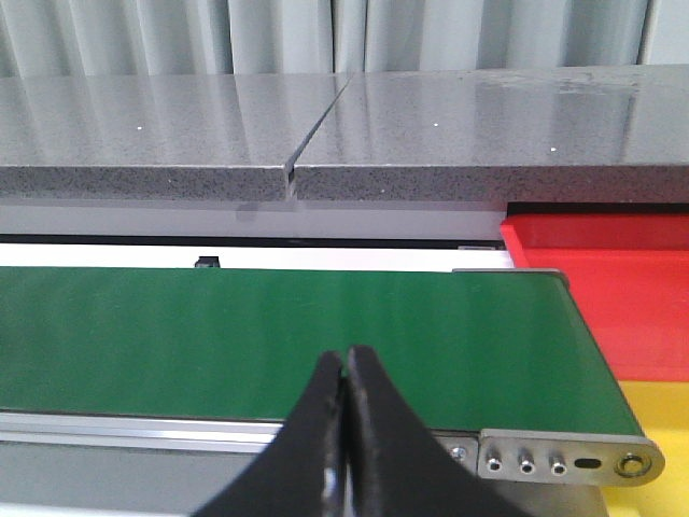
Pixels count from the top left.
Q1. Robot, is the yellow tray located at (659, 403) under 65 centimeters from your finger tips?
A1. Yes

